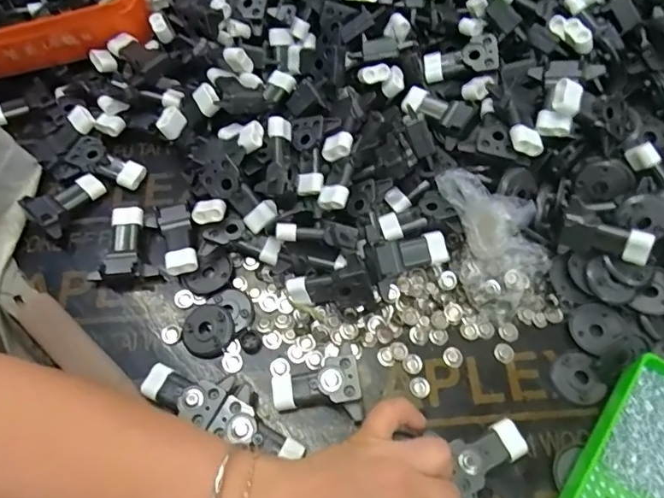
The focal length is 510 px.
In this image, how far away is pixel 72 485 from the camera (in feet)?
0.862

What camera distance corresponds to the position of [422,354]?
0.404m

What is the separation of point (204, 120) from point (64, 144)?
13.4 centimetres

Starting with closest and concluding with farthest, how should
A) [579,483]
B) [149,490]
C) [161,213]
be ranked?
[149,490], [579,483], [161,213]

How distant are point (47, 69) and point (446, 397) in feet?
1.681

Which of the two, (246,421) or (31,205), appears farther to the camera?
(31,205)

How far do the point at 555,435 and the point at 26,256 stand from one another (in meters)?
0.460

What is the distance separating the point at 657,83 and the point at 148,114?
1.499 ft

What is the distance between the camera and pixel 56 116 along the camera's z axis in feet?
1.680

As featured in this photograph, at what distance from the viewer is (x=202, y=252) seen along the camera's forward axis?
0.433 meters

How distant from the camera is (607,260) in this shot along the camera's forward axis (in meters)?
0.402

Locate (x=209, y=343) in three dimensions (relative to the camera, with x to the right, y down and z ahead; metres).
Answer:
(-0.097, 0.075, 0.403)

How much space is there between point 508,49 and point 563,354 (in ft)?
0.938

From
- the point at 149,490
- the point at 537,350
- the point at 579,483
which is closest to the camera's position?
the point at 149,490

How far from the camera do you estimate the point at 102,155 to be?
0.476 metres

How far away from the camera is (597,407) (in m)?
0.374

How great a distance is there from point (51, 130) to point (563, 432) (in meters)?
0.523

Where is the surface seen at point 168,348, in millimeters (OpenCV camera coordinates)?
(-131, 80, 410)

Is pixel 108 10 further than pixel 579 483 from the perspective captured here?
Yes

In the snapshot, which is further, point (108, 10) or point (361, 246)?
point (108, 10)

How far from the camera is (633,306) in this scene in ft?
1.313

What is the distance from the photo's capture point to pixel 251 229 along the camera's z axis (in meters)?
0.429

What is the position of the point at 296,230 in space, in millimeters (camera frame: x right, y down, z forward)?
(-28, -15, 413)
